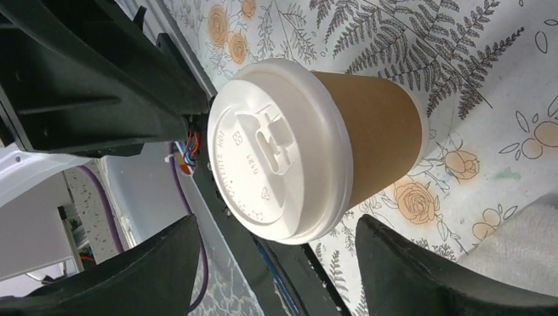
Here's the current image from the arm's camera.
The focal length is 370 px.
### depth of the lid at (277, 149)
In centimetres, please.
15.9 centimetres.

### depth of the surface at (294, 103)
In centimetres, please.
15.1 centimetres.

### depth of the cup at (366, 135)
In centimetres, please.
16.4 centimetres.

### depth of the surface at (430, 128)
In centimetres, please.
21.2 centimetres.

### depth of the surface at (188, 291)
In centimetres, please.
12.7 centimetres.

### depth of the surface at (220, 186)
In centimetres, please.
20.4 centimetres.

